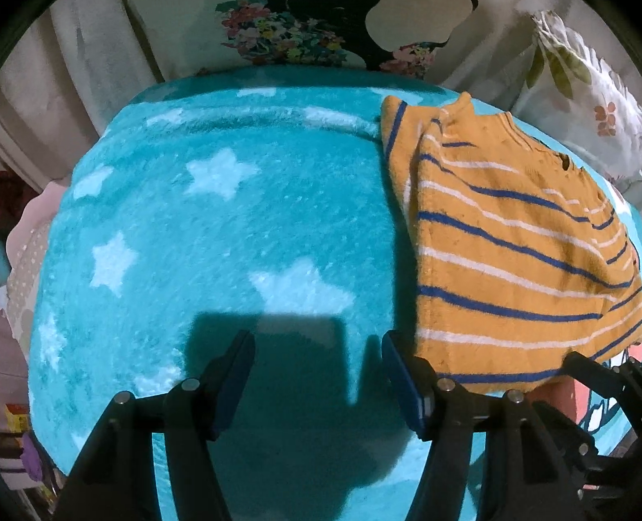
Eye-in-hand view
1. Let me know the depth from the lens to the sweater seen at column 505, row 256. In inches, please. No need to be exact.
The camera is 5 in from the sweater seen at column 505, row 256.
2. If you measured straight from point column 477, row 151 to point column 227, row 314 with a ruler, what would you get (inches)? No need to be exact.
approx 8 in
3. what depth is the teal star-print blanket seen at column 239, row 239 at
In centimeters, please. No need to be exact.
It's roughly 16 cm from the lens.
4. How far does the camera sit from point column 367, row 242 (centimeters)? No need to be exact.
16 cm from the camera.
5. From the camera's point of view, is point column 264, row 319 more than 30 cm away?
nope
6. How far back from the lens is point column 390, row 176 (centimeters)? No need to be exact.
It's about 16 cm away.
